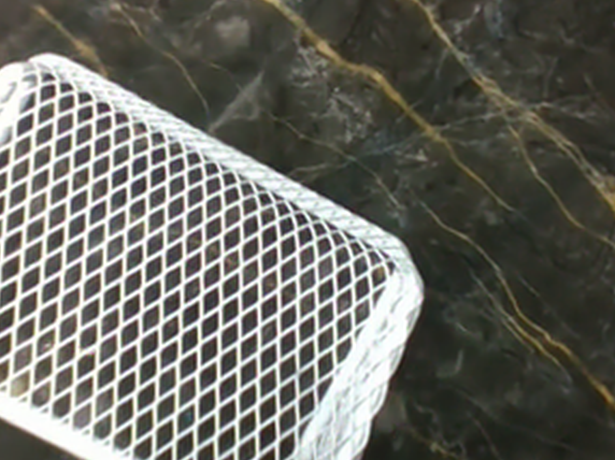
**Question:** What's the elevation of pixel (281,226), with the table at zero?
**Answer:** Its height is 0.0 cm.

